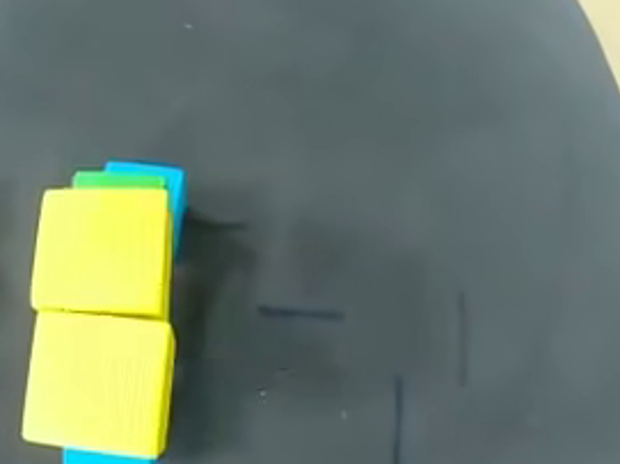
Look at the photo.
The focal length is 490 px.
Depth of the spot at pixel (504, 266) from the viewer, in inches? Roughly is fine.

9 inches.

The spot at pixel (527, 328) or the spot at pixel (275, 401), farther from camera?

The spot at pixel (527, 328).

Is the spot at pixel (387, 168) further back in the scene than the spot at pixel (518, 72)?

No.

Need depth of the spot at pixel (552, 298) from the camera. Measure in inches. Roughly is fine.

9 inches.

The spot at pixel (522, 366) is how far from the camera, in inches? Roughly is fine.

8 inches.

